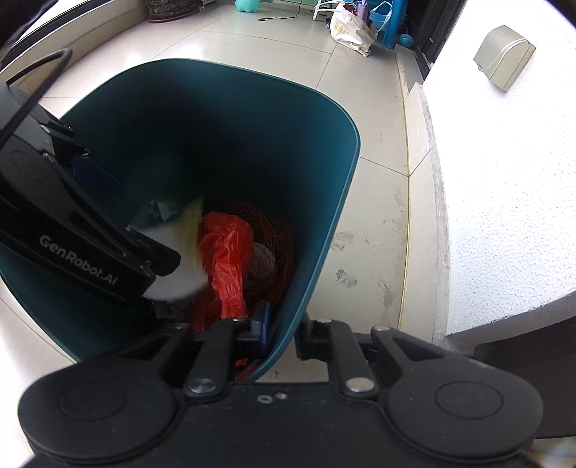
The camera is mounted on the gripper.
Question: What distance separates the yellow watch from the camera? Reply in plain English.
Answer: I don't see a yellow watch.

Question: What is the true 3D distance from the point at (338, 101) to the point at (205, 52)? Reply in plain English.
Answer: Somewhere around 50.6 cm.

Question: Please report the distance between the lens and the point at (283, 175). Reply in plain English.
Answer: Estimated at 25.3 cm.

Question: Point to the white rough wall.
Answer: (504, 179)

